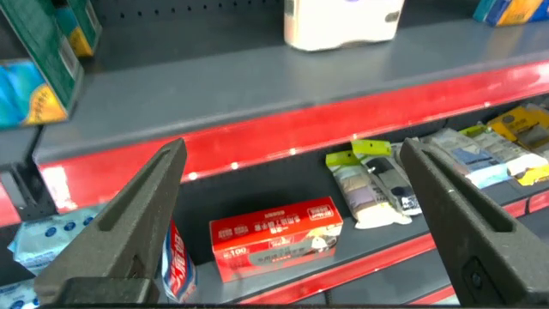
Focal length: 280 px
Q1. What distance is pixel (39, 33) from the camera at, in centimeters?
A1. roughly 23.2 centimeters

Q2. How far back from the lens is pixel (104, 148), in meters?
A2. roughly 0.221 meters

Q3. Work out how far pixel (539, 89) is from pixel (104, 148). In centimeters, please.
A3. roughly 48.9 centimeters

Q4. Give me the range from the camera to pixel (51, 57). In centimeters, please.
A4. roughly 24.3 centimeters

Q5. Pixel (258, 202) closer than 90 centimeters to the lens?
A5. yes

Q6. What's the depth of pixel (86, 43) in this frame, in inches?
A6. roughly 13.3 inches

